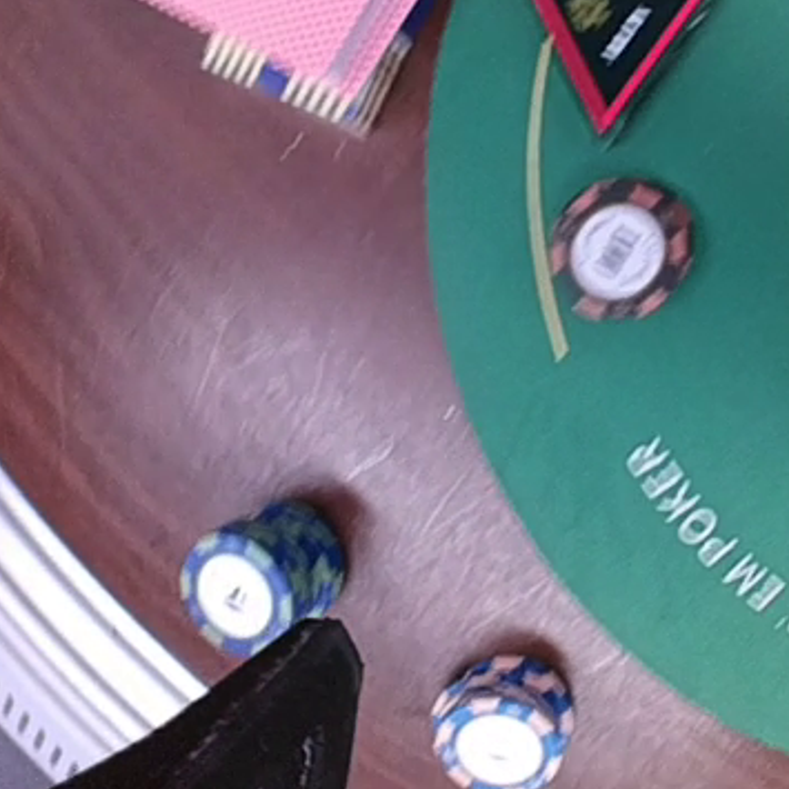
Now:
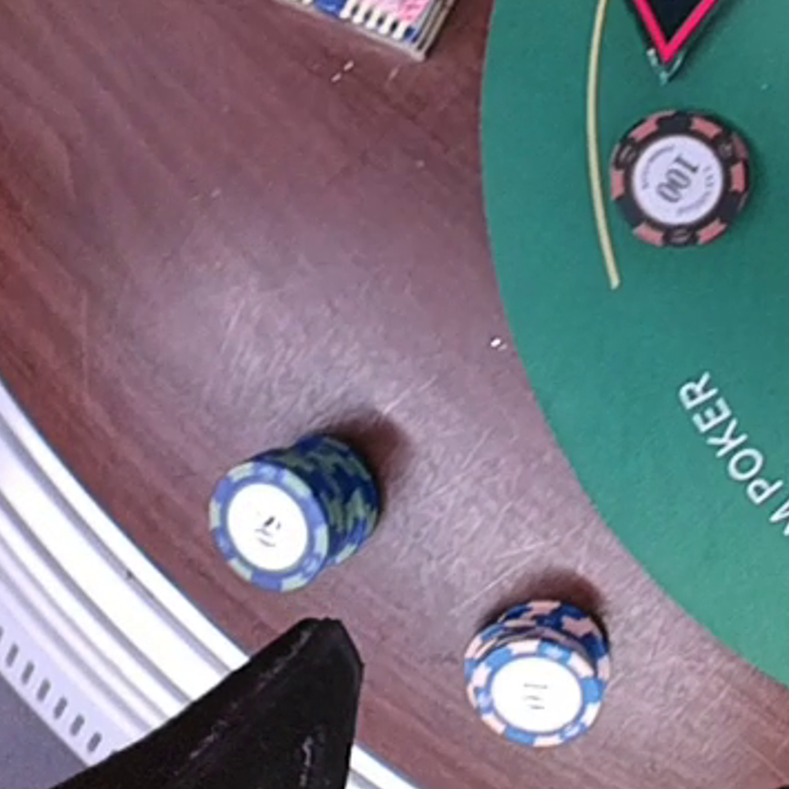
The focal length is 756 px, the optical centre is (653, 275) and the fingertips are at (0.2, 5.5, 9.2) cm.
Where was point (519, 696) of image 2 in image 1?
[483, 753]
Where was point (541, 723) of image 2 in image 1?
[505, 777]
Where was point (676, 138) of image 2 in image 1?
[617, 209]
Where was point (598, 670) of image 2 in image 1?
[561, 724]
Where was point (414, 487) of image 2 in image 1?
[378, 551]
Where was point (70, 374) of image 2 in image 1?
[49, 441]
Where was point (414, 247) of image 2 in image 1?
[366, 321]
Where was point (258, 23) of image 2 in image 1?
[208, 100]
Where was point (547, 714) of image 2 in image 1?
[511, 769]
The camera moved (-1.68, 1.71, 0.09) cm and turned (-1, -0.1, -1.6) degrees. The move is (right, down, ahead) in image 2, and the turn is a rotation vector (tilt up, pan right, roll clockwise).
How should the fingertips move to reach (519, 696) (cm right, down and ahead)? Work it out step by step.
In image 1: (483, 753)
Lens distortion: too large to triangulate
Estimated depth ≈ 20.6 cm
Right of the camera ≈ -4.1 cm
Down from the camera ≈ 13.0 cm
From the fingertips = (right, down, depth) - fingertips = (-4.1, 13.0, 20.6) - (0.2, 5.5, 9.2) = (-4.3, 7.5, 11.4) cm
If I closed now, would that point be between the fingertips? no
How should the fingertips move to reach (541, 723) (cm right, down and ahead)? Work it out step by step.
In image 1: (505, 777)
Lens distortion: too large to triangulate
Estimated depth ≈ 20.6 cm
Right of the camera ≈ -3.5 cm
Down from the camera ≈ 14.0 cm
From the fingertips = (right, down, depth) - fingertips = (-3.5, 14.0, 20.6) - (0.2, 5.5, 9.2) = (-3.7, 8.5, 11.4) cm
If I closed now, would that point be between the fingertips? no
